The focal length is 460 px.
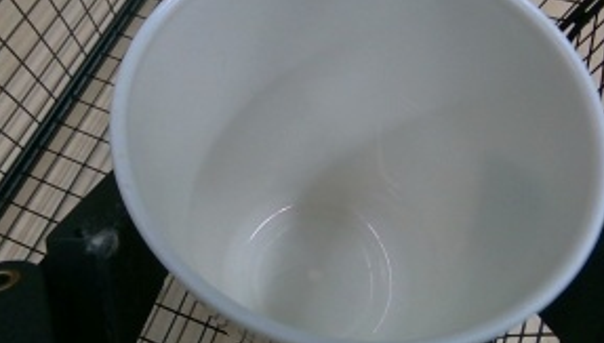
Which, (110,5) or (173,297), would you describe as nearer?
(173,297)

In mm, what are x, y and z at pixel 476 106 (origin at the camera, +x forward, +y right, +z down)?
(78, 30, -11)

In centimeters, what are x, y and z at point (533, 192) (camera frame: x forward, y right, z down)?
(6.8, 3.4, 0.3)

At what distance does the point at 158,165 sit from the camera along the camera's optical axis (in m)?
0.068

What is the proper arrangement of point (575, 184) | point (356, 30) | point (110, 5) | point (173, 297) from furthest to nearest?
1. point (110, 5)
2. point (173, 297)
3. point (356, 30)
4. point (575, 184)

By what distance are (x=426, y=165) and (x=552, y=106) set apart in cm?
3.5

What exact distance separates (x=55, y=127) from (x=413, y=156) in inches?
6.72

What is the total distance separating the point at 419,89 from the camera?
3.39 inches

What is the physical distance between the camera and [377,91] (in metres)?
0.092

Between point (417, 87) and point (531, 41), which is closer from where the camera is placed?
point (531, 41)

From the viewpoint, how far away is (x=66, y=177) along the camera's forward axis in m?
0.197

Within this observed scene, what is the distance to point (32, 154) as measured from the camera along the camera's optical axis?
0.196 metres

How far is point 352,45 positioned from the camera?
84mm

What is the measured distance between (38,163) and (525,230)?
197 millimetres

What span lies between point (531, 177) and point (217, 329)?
143 mm

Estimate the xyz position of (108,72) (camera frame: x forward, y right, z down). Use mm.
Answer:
(214, -93, -47)

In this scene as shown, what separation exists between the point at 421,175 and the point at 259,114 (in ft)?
0.122

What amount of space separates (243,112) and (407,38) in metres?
0.035

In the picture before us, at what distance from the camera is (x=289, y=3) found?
75 millimetres

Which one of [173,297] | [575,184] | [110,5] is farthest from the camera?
[110,5]

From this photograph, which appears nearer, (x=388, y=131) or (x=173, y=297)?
(x=388, y=131)

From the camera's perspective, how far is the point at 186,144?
0.258 feet

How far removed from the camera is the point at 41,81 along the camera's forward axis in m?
0.190
